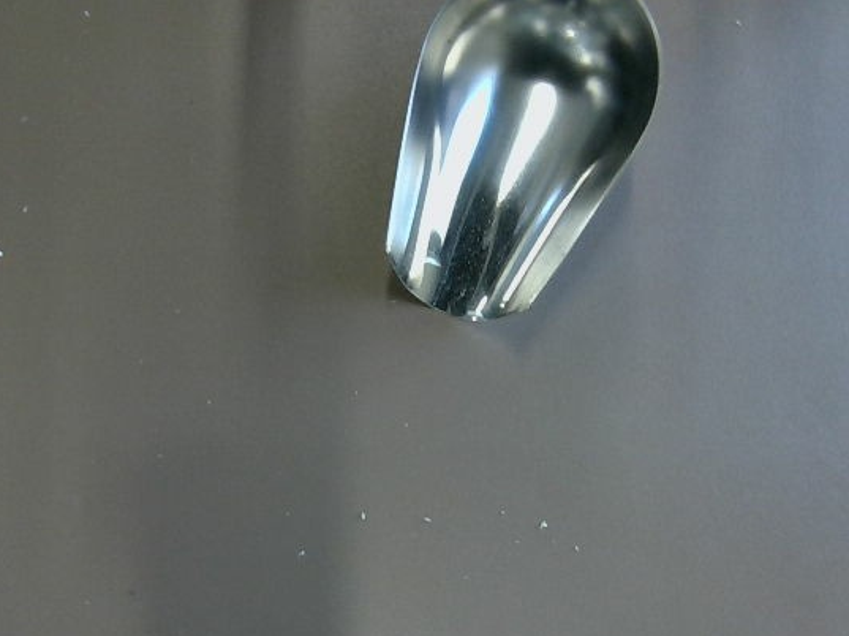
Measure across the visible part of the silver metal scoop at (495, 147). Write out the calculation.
Physical span ≈ 9.3 cm
Edges: (404, 129), (620, 172)
Span in the image = √((620 - 404)² + (172 - 129)²) = 220 px
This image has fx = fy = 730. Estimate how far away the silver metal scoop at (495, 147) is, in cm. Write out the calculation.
Depth = focal length × physical span / span in the image = 730 × 9.3 / 220 = 30.9 cm
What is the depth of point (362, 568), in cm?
32.7
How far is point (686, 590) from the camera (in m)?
0.32
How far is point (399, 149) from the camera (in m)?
0.33
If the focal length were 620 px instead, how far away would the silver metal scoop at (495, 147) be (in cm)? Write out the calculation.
Depth = focal length × physical span / span in the image = 620 × 9.3 / 220 = 26.2 cm
